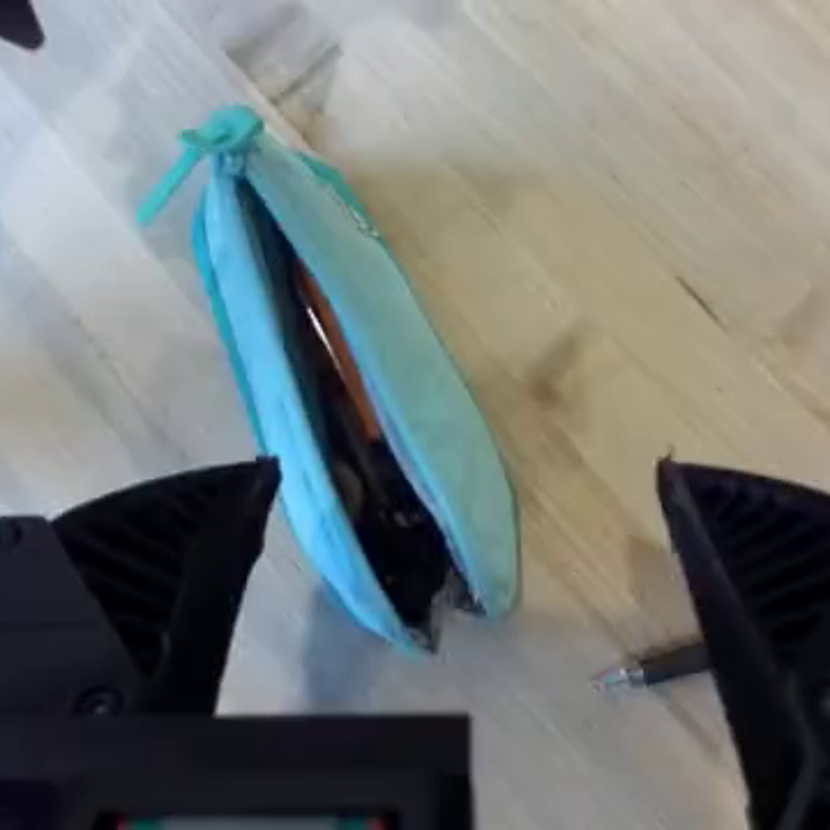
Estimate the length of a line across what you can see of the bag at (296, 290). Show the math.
Actual size ≈ 20.1 cm
Opposite edges: (211, 117), (445, 590)
Size in the image = √((445 − 211)² + (590 − 117)²) = 528 px
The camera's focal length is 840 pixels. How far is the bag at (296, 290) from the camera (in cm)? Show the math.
Distance from the camera = focal length × actual size / size in the image = 840 × 20.1 / 528 = 32.0 cm
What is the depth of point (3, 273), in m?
0.403
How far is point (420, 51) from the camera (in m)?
0.423
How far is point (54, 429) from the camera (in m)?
0.387
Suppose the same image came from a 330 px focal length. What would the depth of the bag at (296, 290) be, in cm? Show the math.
Distance from the camera = focal length × actual size / size in the image = 330 × 20.1 / 528 = 12.6 cm
